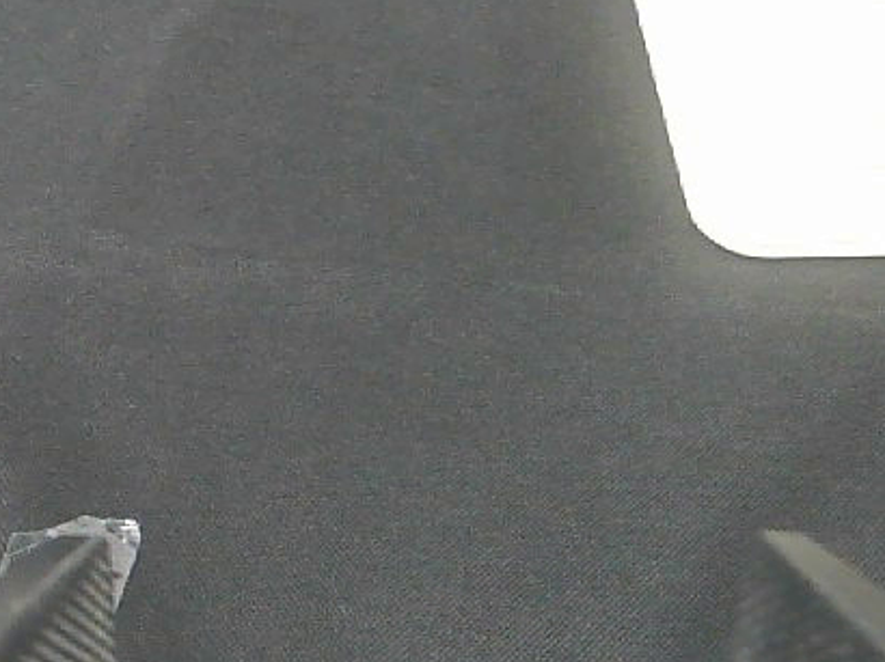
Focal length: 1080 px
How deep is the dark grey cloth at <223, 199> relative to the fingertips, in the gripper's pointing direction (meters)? 0.404 m.
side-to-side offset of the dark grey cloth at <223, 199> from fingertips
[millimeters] Left by 87 mm.
